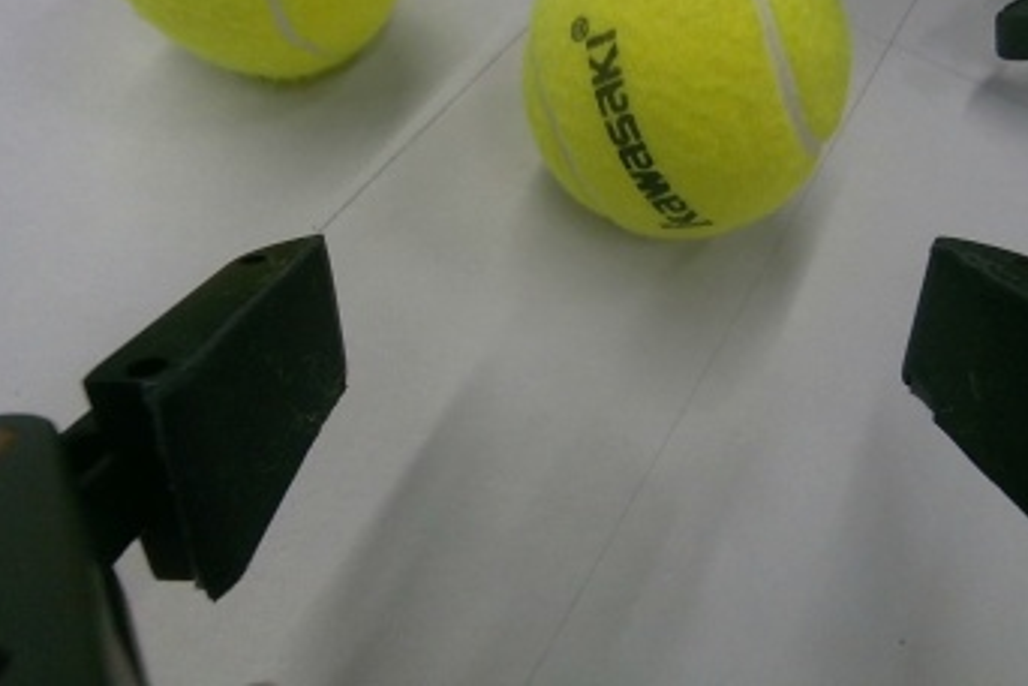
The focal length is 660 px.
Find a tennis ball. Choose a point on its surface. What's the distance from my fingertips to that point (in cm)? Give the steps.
Where the fingertips would meet: at (612, 297), depth ≈ 10.8 cm
Tennis ball: at (686, 61), depth ≈ 11.0 cm
Forward = object depth - fingertip depth = 11.0 - 10.8 = 0.2 cm
Right of the fingertips ≈ 1.3 cm
Down from the fingertips ≈ -4.0 cm
Straight-line distance = √(forward² + right² + down²) = √(0.2² + 1.3² + (-4.0)²) = 4.2 cm
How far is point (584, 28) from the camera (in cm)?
11.5
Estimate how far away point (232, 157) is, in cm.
15.9
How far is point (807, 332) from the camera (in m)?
0.15
